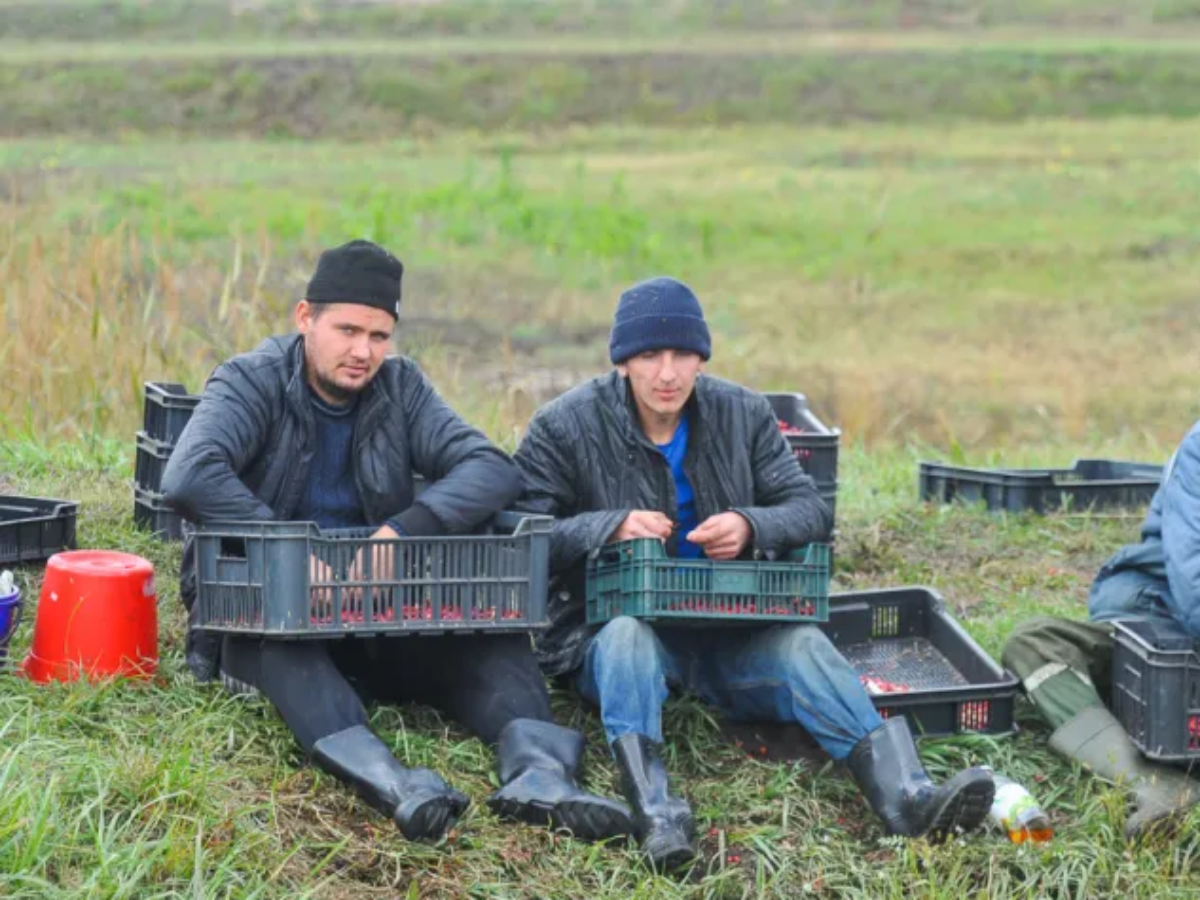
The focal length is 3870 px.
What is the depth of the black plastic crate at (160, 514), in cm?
1280.5
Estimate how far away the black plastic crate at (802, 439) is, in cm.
1296.1
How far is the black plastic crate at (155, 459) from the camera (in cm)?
1256.2
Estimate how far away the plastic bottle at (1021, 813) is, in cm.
949.2
